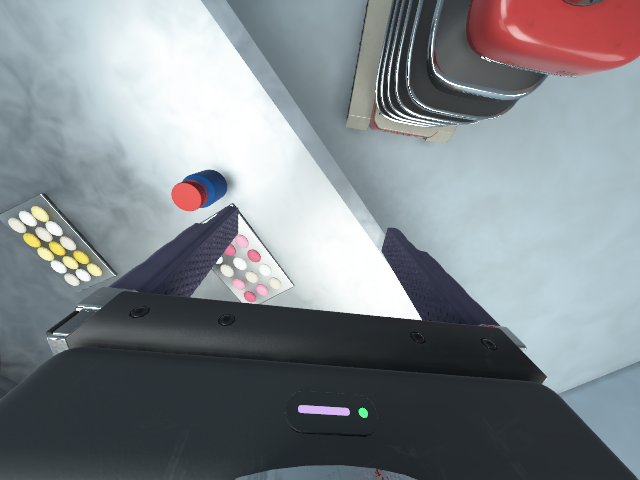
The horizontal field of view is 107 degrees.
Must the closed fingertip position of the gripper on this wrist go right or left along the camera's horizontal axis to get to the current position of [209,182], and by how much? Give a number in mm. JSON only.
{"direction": "left", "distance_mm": 185}

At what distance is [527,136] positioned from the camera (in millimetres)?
1257

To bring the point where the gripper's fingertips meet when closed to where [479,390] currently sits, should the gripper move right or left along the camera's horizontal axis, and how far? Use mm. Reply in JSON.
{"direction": "right", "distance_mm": 46}

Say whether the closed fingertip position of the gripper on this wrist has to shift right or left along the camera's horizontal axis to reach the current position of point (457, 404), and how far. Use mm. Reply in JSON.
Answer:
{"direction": "right", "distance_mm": 38}

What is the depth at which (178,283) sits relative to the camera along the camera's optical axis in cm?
10.9

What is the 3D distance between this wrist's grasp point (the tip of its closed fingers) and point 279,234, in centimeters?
32.9

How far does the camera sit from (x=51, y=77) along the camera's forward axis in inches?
15.67

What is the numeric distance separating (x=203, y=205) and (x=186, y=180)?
4.8 cm

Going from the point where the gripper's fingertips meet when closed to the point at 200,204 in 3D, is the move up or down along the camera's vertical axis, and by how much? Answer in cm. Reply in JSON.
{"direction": "up", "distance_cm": 4.9}

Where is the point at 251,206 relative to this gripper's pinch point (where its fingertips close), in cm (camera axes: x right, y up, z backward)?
(-13.9, 6.2, -29.0)

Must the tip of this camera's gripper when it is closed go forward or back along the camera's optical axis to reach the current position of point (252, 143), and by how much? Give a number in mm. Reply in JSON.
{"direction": "forward", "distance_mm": 241}

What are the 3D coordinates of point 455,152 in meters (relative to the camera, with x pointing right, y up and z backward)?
(0.734, 0.474, -1.279)

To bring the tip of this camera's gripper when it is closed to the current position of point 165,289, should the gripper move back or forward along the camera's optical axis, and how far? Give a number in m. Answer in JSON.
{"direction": "back", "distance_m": 0.108}

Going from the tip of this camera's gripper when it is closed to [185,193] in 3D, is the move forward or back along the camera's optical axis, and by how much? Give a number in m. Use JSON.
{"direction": "forward", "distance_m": 0.166}

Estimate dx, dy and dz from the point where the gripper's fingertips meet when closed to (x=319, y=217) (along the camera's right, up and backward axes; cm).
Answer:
(0.5, 4.0, -30.4)

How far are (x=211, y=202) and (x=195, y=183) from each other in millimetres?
48

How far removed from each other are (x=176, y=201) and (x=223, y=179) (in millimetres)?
109

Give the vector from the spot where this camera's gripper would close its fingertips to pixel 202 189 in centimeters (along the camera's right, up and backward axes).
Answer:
(-18.9, 7.5, -18.4)

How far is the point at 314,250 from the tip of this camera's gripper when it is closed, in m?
0.338

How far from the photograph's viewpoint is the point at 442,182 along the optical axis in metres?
1.343
